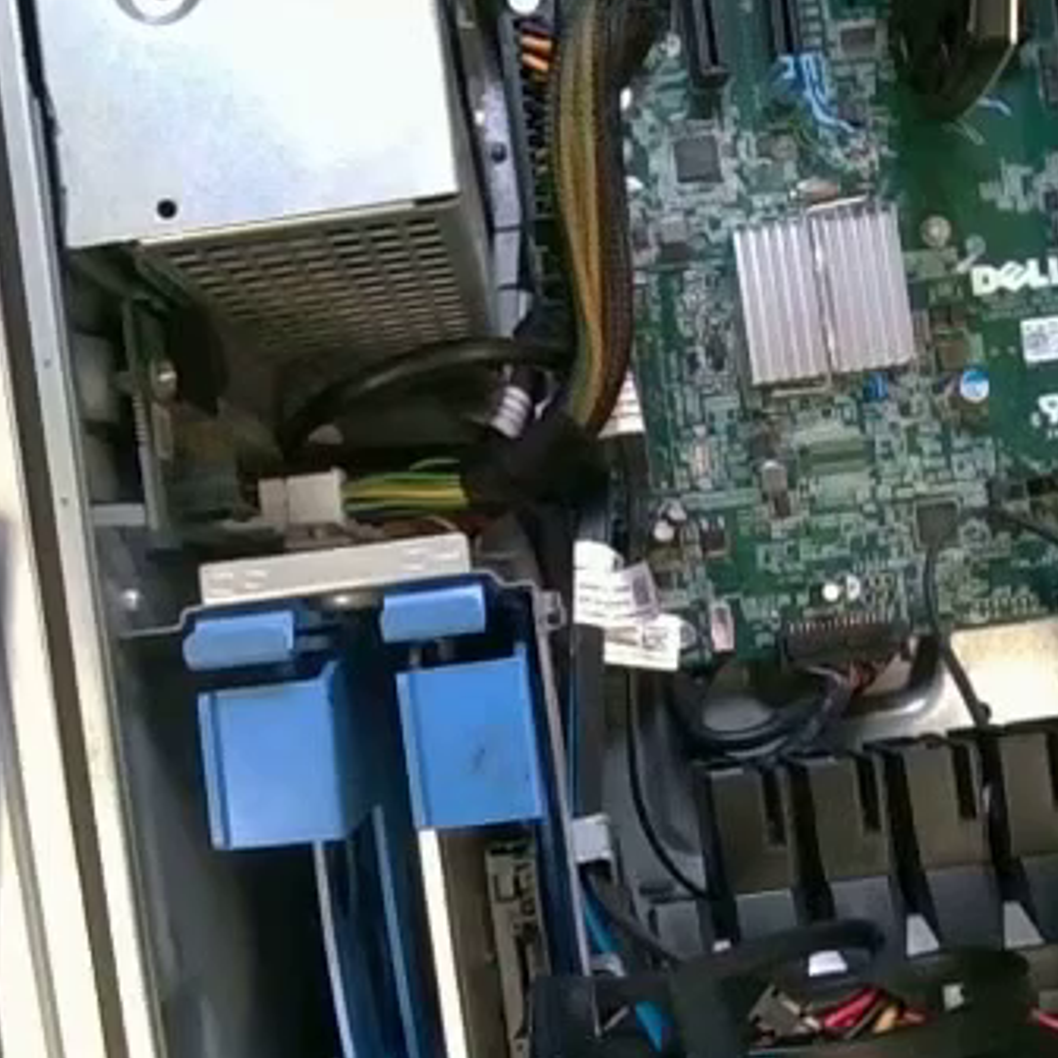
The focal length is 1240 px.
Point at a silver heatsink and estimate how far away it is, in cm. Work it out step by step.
Location: (826, 307)
Endpoints: (740, 305), (905, 281)
Size in pixels = sqrt((905 - 740)^2 + (305 - 281)^2) = 167 px
Actual size ≈ 4.4 cm
Depth = focal length * actual size / size in pixels = 1240 * 4.4 / 167 = 32.7 cm
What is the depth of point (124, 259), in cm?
20.4
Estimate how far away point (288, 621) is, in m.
0.204
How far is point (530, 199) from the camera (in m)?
0.315
